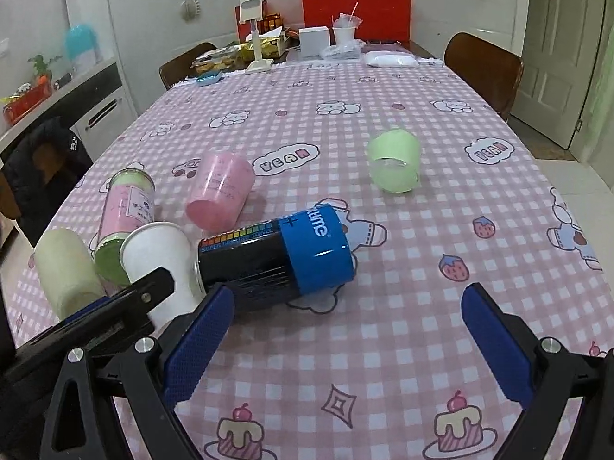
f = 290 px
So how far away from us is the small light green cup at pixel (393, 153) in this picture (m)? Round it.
0.29 m
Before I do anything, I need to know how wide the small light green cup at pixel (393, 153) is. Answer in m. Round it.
0.05 m
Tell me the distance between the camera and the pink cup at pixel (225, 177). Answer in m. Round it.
0.27 m
